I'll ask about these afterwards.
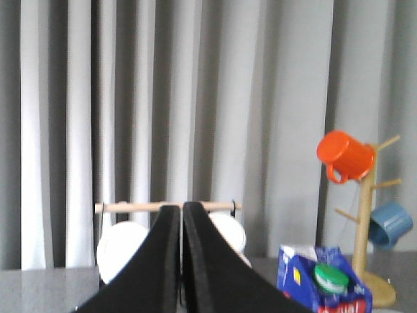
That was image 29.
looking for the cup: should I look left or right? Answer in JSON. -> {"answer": "right"}
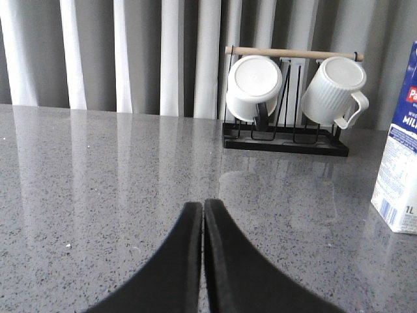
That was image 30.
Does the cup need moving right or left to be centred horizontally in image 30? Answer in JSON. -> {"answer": "left"}
